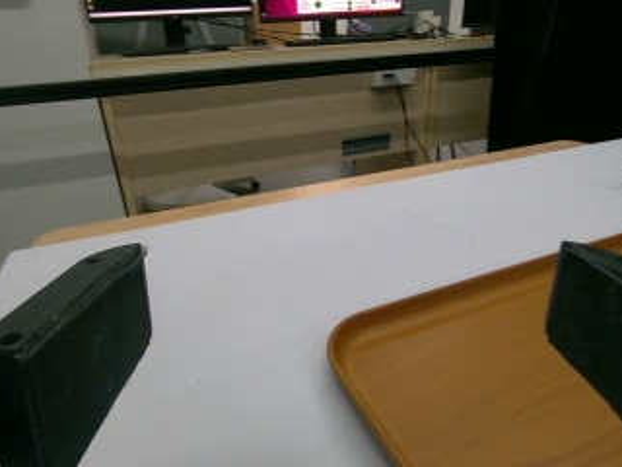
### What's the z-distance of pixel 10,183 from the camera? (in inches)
About 46.4 in

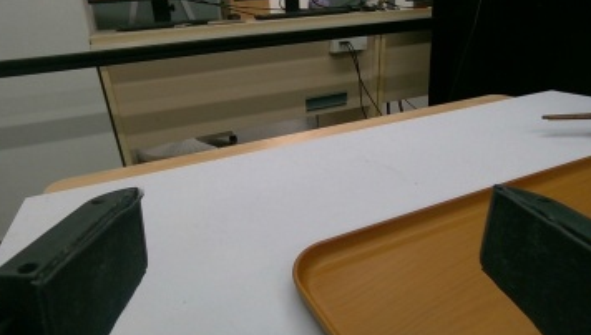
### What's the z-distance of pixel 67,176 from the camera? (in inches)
About 48.8 in

